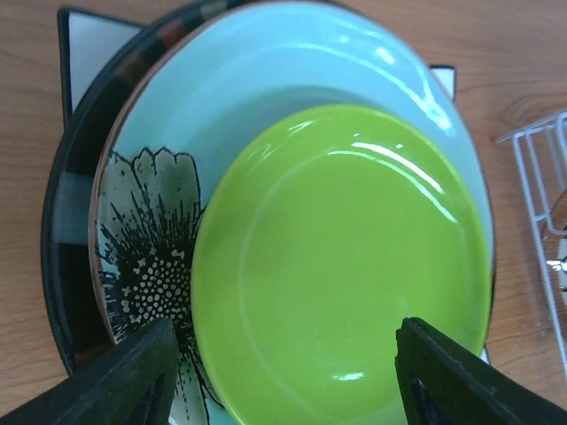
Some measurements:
### Lateral offset direction of the green plate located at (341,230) relative to the TCP: left or right?
Right

